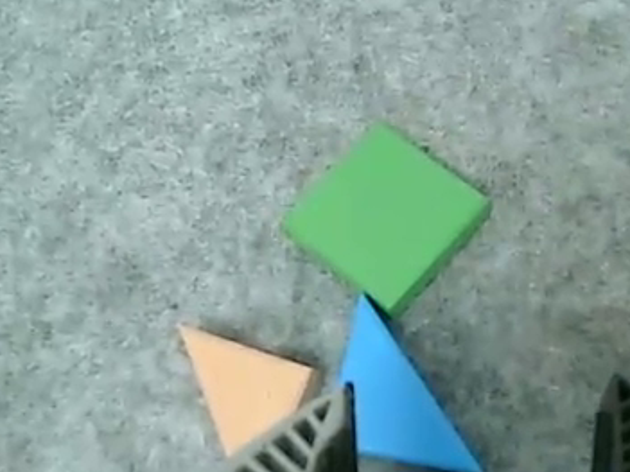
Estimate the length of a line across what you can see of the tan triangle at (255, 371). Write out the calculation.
Actual size: about 1.9 cm
Edges: (202, 391), (289, 359)
Size in pixels = sqrt((289 - 202)^2 + (391 - 359)^2) = 93 px
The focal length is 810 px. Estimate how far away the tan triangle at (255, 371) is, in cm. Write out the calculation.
Distance from the camera = focal length * actual size / size in pixels = 810 * 1.9 / 93 = 16.5 cm
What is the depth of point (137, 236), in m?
0.186
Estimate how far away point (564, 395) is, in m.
0.163
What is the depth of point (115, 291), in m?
0.182
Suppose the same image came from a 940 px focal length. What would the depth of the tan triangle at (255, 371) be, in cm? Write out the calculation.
Distance from the camera = focal length * actual size / size in pixels = 940 * 1.9 / 93 = 19.2 cm
